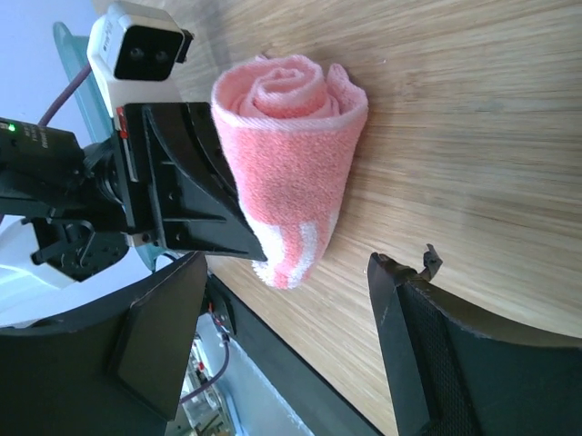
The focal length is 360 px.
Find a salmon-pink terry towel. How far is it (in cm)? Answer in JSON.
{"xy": [289, 123], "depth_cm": 14.5}
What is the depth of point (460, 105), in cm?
13.2
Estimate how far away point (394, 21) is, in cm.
14.3
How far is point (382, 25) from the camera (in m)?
0.148
